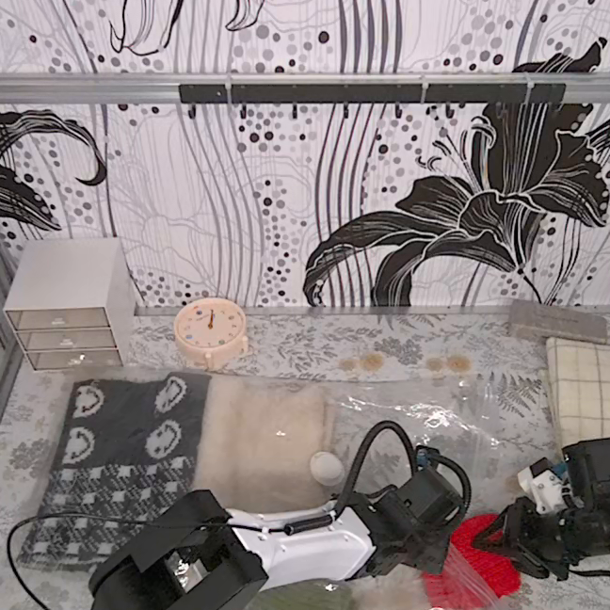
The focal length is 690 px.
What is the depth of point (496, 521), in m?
0.880
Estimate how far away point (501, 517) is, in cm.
87.1
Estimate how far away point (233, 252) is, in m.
1.183
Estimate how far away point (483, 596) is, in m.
0.820
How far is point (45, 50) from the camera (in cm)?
91.0
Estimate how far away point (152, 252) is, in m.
1.178
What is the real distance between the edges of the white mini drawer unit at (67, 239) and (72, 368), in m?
0.215
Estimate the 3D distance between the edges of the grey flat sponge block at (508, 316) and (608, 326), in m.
0.170
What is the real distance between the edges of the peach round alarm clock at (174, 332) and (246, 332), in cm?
12.2
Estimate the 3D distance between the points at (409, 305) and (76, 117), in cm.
63.6
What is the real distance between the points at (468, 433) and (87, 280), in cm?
64.5
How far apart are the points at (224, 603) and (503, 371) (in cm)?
77.2
